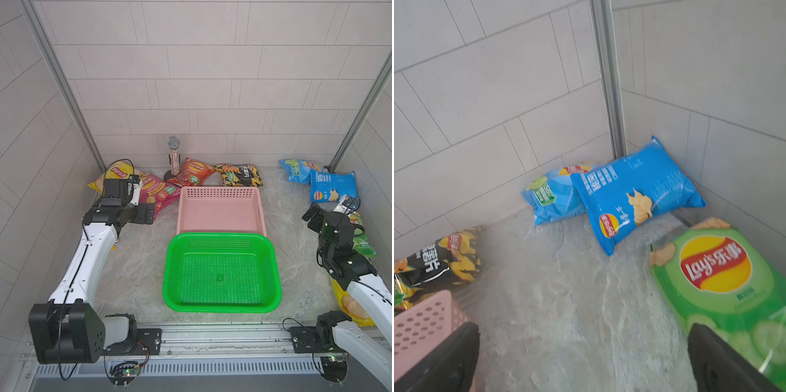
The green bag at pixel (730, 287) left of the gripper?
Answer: No.
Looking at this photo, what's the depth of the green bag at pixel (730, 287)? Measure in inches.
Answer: The camera sees the green bag at pixel (730, 287) at a depth of 9.9 inches.
